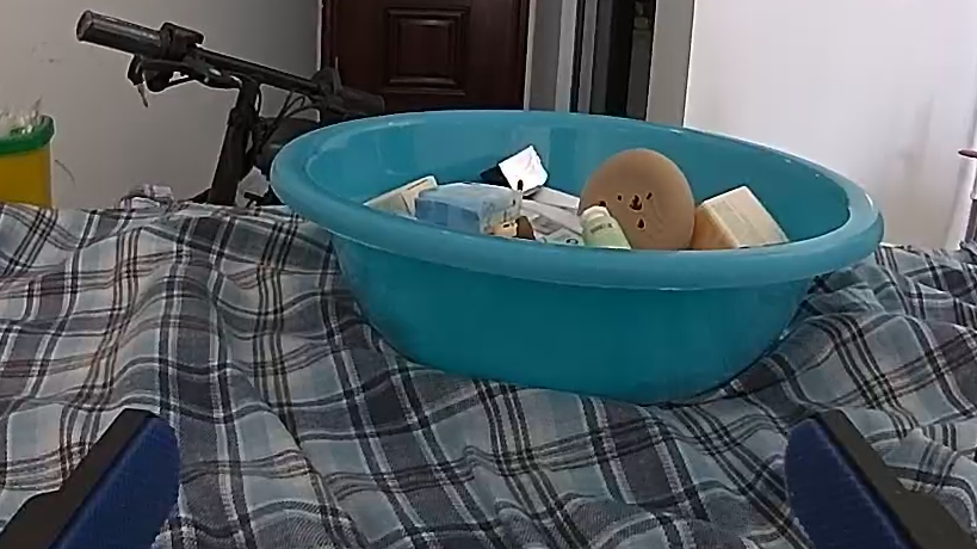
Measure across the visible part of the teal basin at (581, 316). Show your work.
True span ≈ 24.1 cm
Edge pixels: (290, 209), (809, 287)
Span in the image = √((809 - 290)² + (287 - 209)²) = 525 px
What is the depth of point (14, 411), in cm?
26.2
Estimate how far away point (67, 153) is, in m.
1.217
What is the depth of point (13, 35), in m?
0.982
